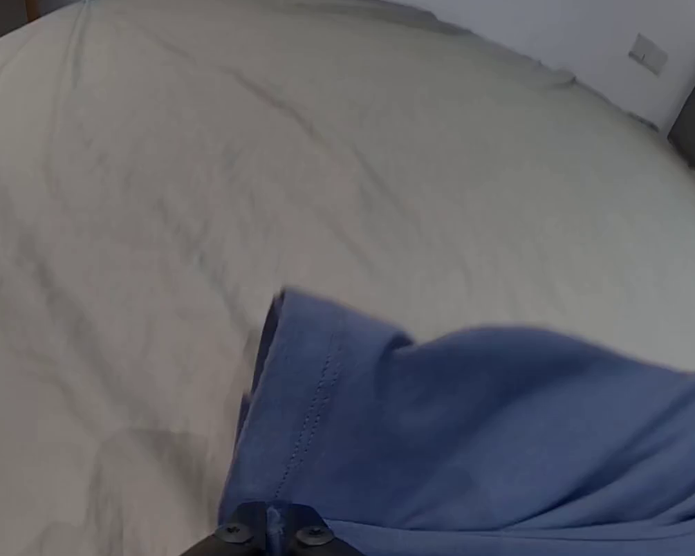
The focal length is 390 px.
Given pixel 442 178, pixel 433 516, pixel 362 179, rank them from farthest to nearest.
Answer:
pixel 442 178 > pixel 362 179 > pixel 433 516

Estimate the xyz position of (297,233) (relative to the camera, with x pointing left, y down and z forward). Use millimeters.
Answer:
(29, -27, 232)

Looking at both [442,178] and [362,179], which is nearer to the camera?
[362,179]

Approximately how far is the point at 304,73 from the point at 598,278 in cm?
37.3

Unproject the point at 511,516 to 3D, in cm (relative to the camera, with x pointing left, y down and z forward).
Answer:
(-7.5, 9.9, 14.1)

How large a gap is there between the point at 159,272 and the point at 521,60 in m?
1.202

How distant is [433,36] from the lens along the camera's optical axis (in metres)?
0.819

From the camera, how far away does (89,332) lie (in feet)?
0.493

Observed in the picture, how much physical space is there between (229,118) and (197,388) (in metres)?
0.250

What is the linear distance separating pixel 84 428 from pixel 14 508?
0.148 feet

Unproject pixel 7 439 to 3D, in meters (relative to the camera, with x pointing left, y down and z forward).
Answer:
(0.135, 0.062, 0.107)

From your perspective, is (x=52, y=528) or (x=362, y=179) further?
(x=362, y=179)

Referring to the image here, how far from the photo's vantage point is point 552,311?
251 mm

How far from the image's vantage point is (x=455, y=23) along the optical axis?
3.591ft

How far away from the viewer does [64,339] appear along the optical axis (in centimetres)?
14.4

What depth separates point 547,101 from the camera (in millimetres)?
699

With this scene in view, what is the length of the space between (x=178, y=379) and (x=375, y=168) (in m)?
0.224

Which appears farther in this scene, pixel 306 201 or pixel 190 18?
pixel 190 18

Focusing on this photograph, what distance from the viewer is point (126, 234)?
19.7cm

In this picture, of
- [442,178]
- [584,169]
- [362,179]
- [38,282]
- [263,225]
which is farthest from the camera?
[584,169]

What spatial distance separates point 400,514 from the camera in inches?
5.25

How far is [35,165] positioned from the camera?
0.223 metres

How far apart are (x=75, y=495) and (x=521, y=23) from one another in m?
1.505
